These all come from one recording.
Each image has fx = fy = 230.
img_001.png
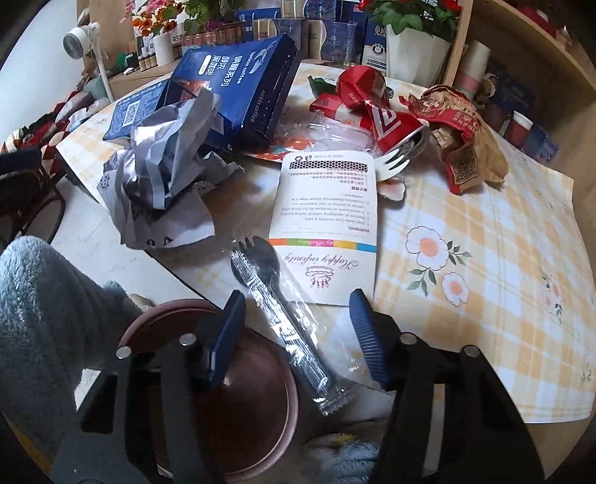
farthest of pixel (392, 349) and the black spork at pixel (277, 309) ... The black spork at pixel (277, 309)
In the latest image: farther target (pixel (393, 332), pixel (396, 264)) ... Pixel (396, 264)
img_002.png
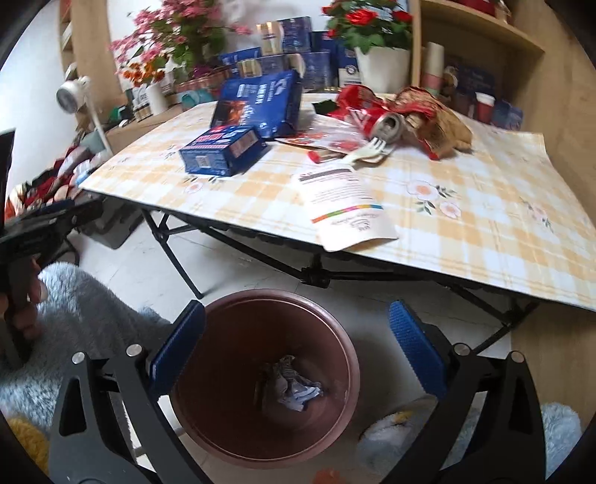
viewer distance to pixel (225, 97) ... 13.5 inches
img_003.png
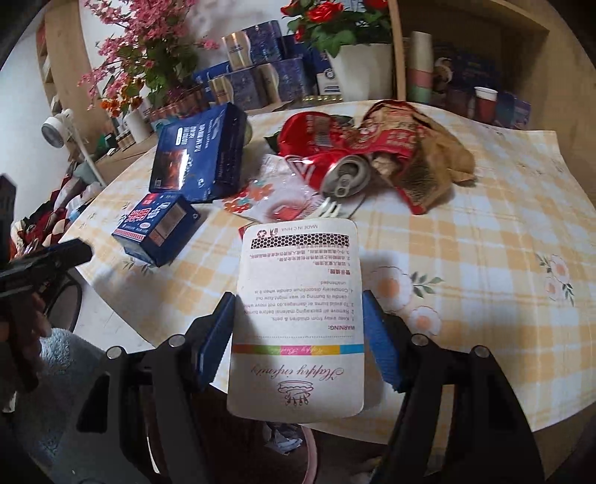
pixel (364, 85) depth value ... 17.8 inches
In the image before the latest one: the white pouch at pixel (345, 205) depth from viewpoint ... 7.7 inches
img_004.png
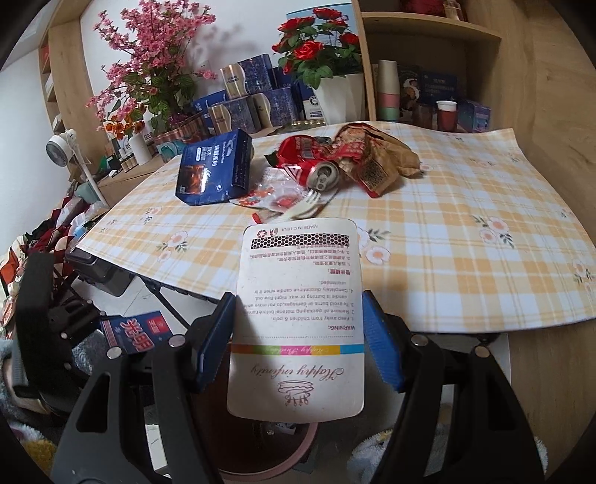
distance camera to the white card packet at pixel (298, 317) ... 4.1 inches
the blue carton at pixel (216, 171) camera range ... 15.9 inches
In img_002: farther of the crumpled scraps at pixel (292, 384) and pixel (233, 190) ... The crumpled scraps at pixel (292, 384)
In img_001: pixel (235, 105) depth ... 6.9 inches
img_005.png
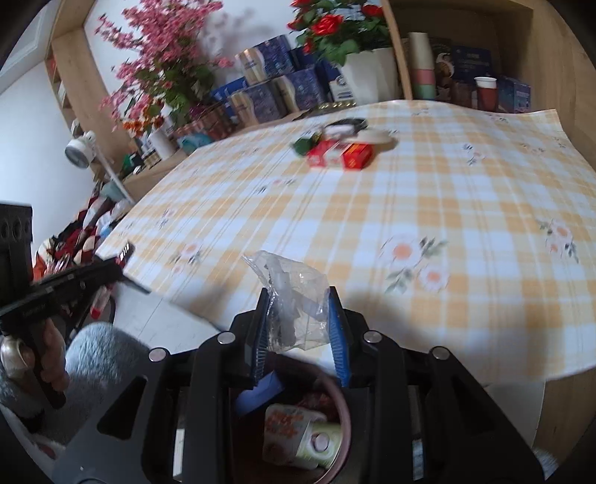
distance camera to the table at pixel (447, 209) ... 8.2 inches
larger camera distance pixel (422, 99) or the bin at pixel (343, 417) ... Pixel (422, 99)
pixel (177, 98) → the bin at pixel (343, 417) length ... 54.0 inches
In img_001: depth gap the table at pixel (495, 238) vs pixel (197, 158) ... 2.1 inches
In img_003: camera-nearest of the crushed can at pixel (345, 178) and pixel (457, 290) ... Pixel (457, 290)
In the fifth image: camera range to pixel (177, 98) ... 36.0 inches
